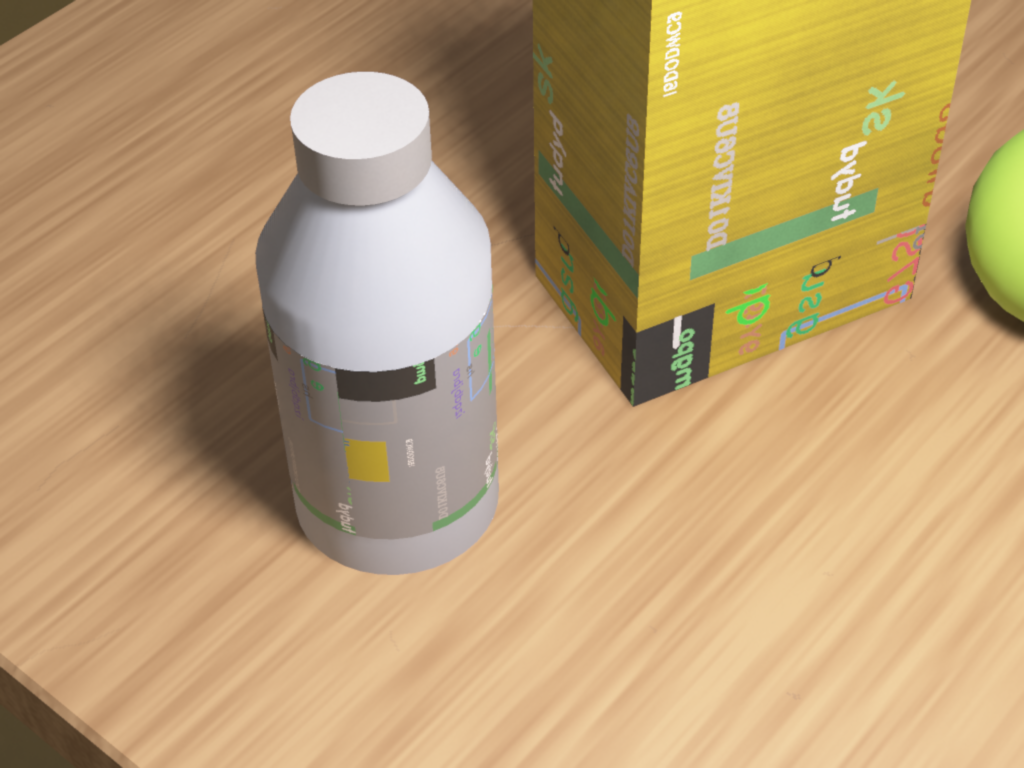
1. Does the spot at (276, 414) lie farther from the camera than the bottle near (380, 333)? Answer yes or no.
yes
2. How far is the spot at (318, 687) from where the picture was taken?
44.8 cm
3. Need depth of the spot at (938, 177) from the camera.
57.4 cm
